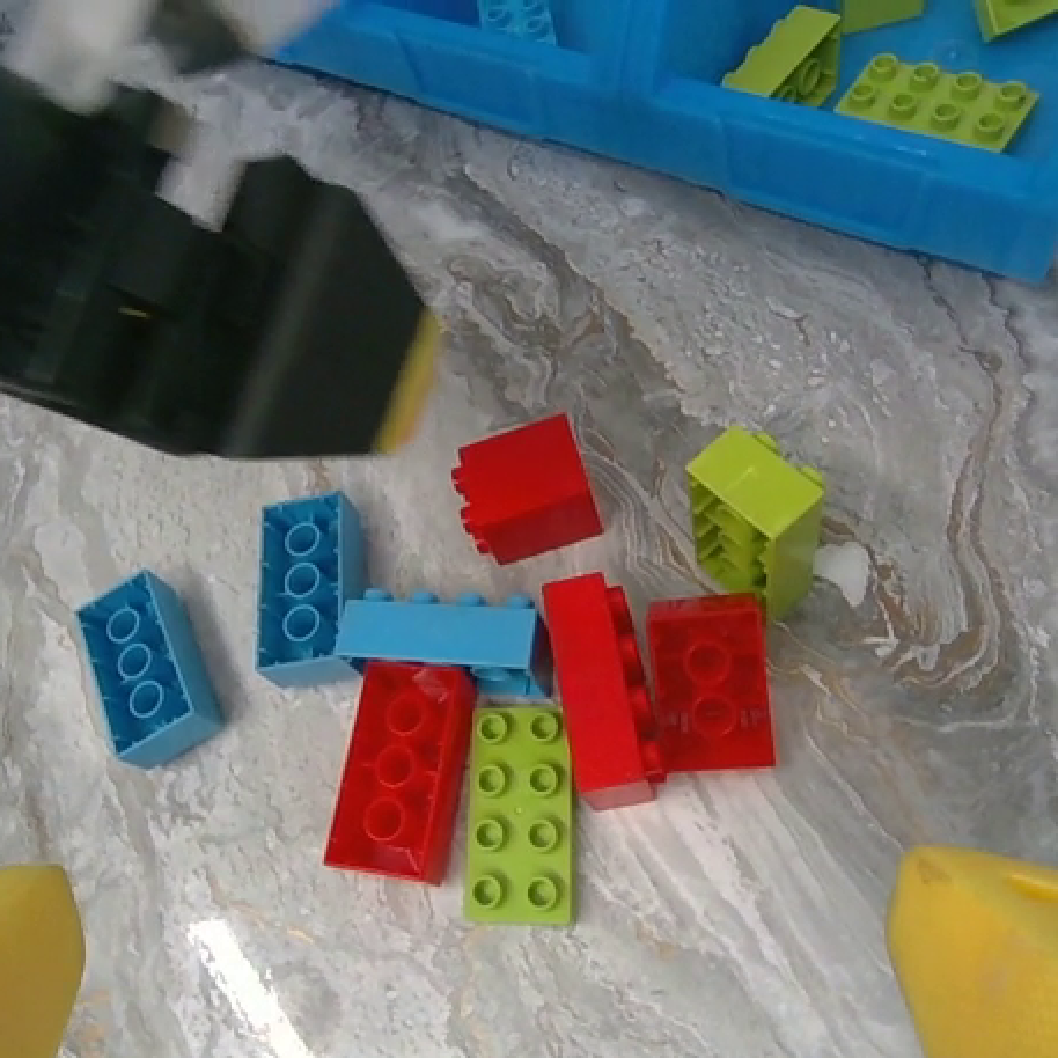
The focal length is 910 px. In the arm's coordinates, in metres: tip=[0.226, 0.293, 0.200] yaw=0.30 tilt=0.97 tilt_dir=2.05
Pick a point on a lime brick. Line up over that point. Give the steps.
Lime brick: pixel (966, 109)
Spot straight below the gripper: (655, 992)
Gap right in the image ~ 0.151 m
Gap up in the image ~ 0.287 m
Image right, in the arm's axes = (cos(yaw), sin(yaw)) = (cos(0.30), sin(0.30)) = (0.955, 0.296)
Image up, in the arm's axes = (-sin(yaw), cos(yaw)) = (-0.296, 0.955)
Move = gap right * image right + gap up * image up = 0.151 * (0.955, 0.296) + 0.287 * (-0.296, 0.955) = (0.059, 0.319) m
Goal = tip + move = (0.226, 0.293) + (0.059, 0.319) = (0.285, 0.612) m
Distance to move = sqrt(0.059**2 + 0.319**2) = 0.324 m
Already lined up (within 0.02 m)? 0.324 >= 0.02, so no
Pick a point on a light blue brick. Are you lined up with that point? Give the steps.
Light blue brick: pixel (498, 642)
Spot straight below the gripper: (655, 992)
Gap right in the image ~ -0.032 m
Gap up in the image ~ 0.095 m
Image right, in the arm's axes = (cos(yaw), sin(yaw)) = (cos(0.30), sin(0.30)) = (0.955, 0.296)
Image up, in the arm's axes = (-sin(yaw), cos(yaw)) = (-0.296, 0.955)
Move = gap right * image right + gap up * image up = -0.032 * (0.955, 0.296) + 0.095 * (-0.296, 0.955) = (-0.059, 0.081) m
Goal = tip + move = (0.226, 0.293) + (-0.059, 0.081) = (0.167, 0.374) m
Distance to move = sqrt((-0.059)**2 + 0.081**2) = 0.100 m
Lined up (within 0.02 m)? 0.100 >= 0.02, so no
